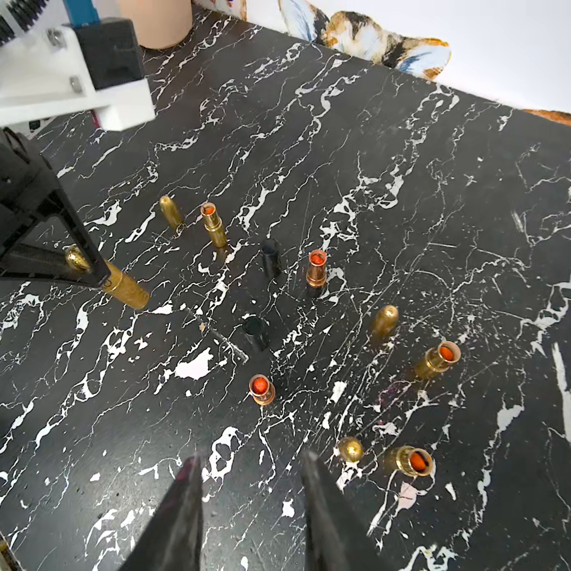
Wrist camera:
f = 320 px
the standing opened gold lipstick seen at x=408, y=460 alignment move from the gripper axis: 12 cm right, 14 cm down
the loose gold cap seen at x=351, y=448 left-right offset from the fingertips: 8 cm right
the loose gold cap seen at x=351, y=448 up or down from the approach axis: down
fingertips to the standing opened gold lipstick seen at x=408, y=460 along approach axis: 11 cm
